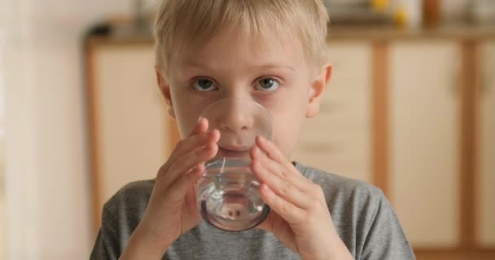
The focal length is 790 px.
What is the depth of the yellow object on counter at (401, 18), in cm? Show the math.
Endpoints: (400, 8), (400, 26)
Actual span ≈ 7.9 cm
Span in pixels = 26 − 8 = 18 px
Distance from the camera = focal length × actual span / span in pixels = 790 × 7.9 / 18 = 346.7 cm
